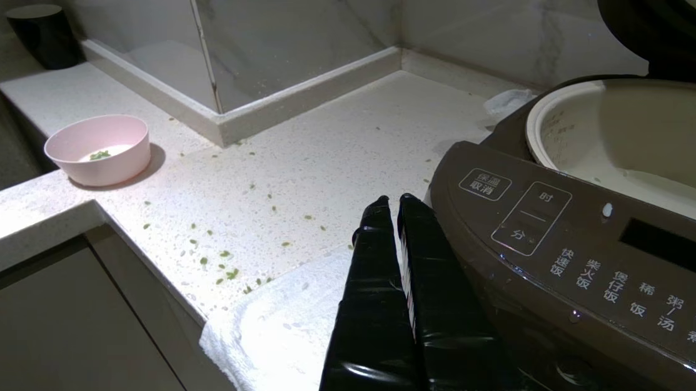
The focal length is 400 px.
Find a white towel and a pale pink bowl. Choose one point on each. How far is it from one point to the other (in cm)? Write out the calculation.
White towel: pixel (265, 338), depth ≈ 34.5 cm
Pale pink bowl: pixel (112, 133), depth ≈ 56.2 cm
Difference in the image plane ≈ 35.6 cm
Depth difference = 56.2 - 34.5 = 21.7 cm
Straight-line distance = sqrt(difference in the image plane^2 + depth difference^2) = sqrt(35.6^2 + 21.7^2) = 41.7 cm
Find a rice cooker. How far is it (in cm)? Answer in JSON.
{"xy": [599, 207], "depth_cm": 17.5}
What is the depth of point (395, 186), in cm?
51.4
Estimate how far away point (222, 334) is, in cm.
34.9
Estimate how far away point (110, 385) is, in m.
0.675
